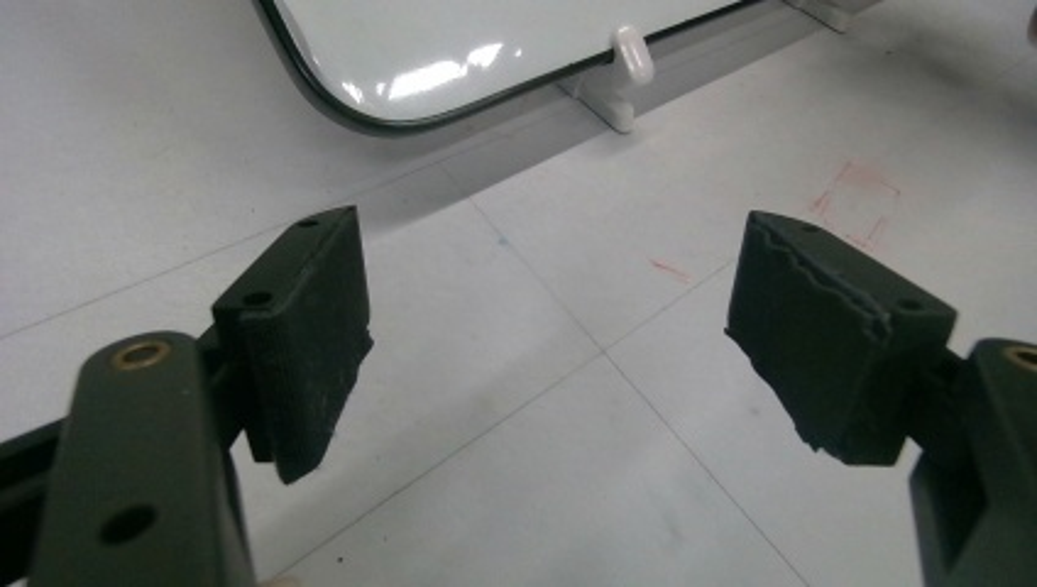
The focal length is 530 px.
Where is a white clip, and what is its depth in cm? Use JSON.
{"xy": [600, 89], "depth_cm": 21.2}
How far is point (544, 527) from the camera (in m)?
0.13
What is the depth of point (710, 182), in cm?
21.1
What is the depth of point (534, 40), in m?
0.18
